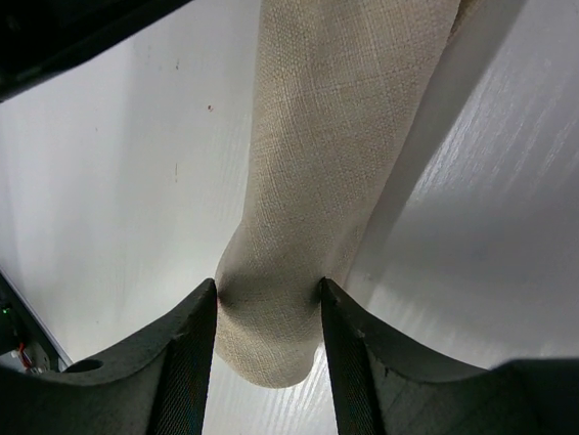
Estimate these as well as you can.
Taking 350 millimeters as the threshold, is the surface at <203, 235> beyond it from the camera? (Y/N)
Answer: N.
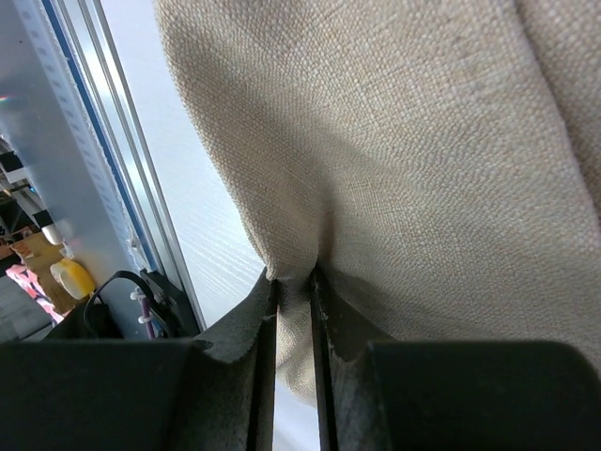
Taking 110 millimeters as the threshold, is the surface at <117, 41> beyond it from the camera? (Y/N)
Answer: Y.
